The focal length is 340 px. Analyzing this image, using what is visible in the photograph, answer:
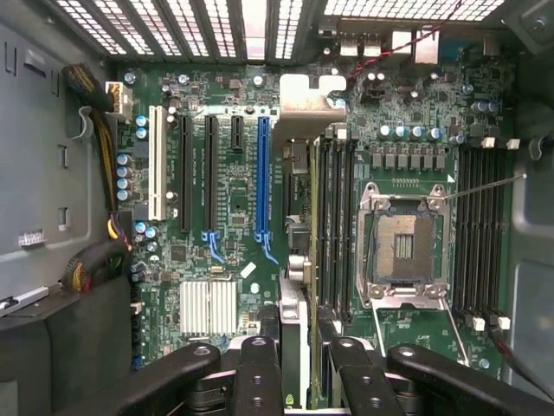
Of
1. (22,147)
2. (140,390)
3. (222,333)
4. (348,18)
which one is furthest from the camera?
(222,333)

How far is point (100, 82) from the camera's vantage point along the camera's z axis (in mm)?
252

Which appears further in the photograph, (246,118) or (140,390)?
(246,118)

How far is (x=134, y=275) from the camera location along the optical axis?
0.857 ft

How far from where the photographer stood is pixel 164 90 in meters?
0.256

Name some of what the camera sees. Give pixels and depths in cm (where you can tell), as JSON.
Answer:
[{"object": "gpu", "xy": [294, 286]}, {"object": "CPU socket", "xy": [408, 242], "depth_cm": 27.9}, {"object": "motherboard", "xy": [216, 235], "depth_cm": 26.5}]

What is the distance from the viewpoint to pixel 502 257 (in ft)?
0.930

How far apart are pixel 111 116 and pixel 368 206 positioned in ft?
0.689

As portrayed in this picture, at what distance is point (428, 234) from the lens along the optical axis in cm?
27.7

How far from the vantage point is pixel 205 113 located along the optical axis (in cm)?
26.8

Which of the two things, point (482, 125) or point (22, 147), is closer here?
point (22, 147)

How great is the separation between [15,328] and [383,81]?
0.927 feet

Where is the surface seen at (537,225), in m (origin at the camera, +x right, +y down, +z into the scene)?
(0.201, 0.010, 0.259)

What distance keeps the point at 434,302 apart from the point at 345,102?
174 mm

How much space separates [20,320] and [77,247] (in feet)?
0.256

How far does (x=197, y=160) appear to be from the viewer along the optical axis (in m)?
0.270

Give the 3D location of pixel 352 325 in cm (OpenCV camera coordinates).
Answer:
(6.3, 9.3, 27.8)

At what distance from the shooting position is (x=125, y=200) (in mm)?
266
